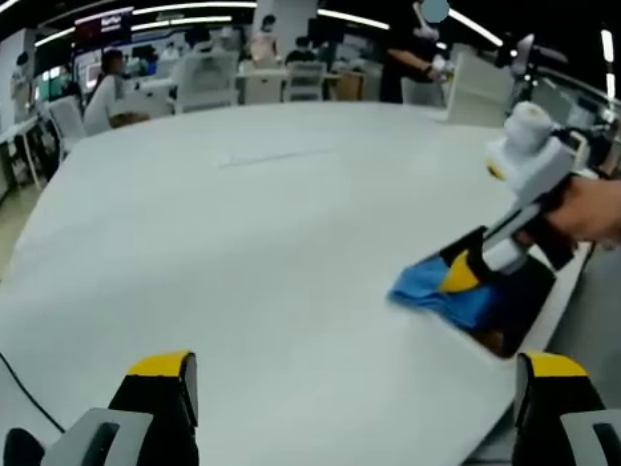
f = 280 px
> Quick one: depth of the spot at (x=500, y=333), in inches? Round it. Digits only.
9
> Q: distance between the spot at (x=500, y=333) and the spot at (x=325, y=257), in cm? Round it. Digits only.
22
